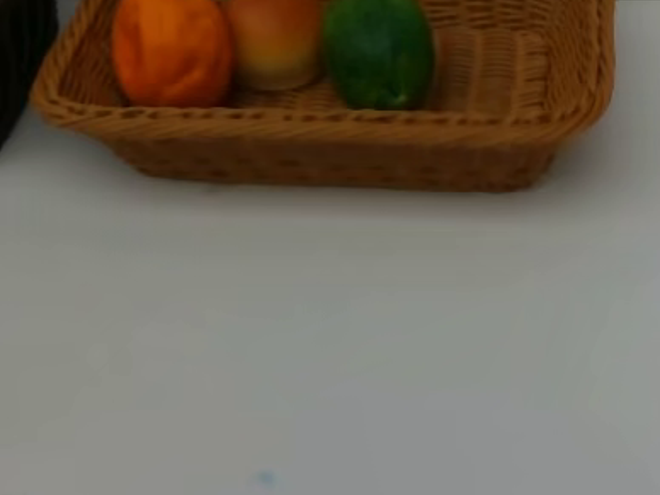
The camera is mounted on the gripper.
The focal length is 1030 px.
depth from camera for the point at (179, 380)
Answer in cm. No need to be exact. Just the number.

49

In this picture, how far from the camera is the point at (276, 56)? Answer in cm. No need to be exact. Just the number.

59

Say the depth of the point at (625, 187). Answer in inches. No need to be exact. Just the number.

21

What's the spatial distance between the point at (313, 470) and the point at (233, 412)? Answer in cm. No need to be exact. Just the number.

5

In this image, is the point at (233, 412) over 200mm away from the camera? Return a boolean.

true

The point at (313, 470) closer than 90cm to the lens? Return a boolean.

true

